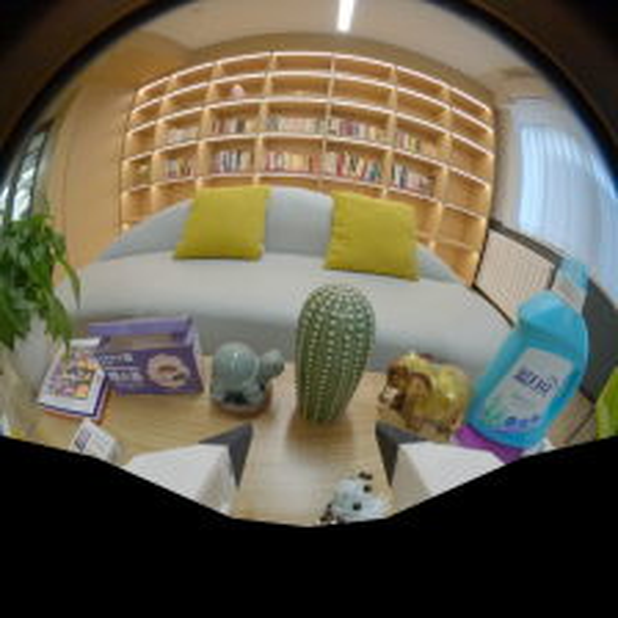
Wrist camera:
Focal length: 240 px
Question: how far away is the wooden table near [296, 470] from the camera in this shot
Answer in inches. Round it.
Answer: 9 inches from the camera.

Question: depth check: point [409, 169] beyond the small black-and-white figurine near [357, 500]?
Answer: Yes

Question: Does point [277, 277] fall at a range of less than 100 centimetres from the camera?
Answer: Yes

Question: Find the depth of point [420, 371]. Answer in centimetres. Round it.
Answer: Close to 25 centimetres.

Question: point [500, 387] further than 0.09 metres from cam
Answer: Yes

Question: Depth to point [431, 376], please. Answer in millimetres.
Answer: The camera is 252 millimetres from point [431, 376].

